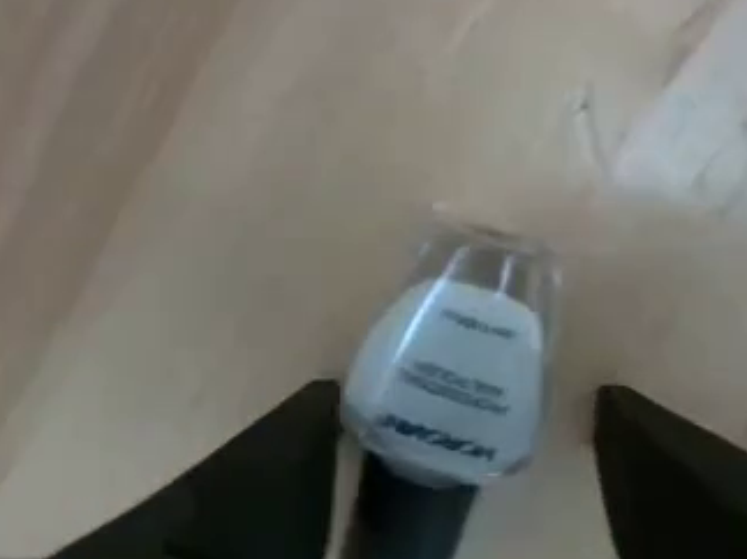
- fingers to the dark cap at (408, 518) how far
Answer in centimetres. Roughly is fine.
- 2 centimetres
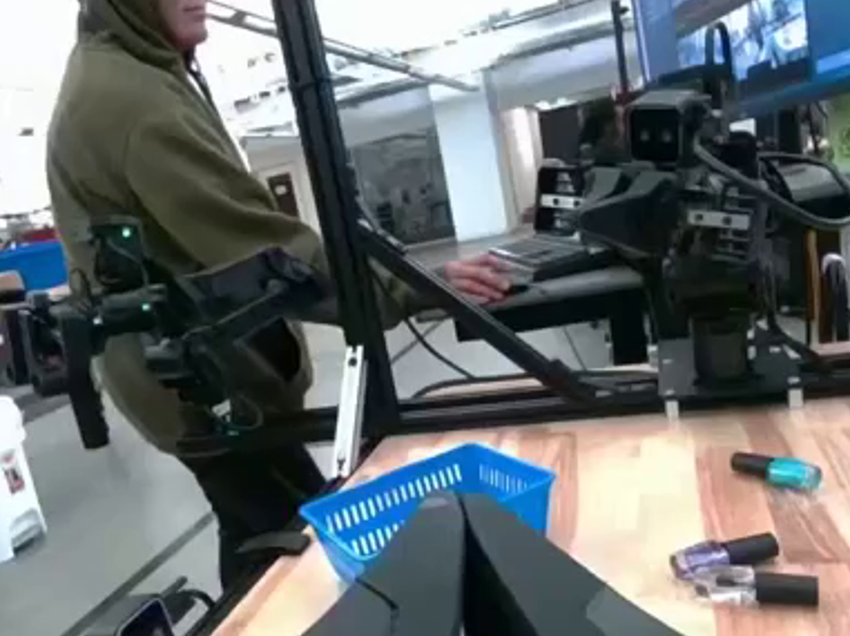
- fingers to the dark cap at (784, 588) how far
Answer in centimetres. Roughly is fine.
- 36 centimetres
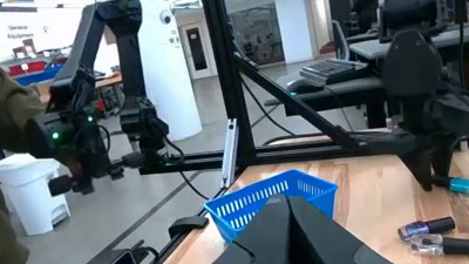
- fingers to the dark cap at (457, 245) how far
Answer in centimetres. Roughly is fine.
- 36 centimetres
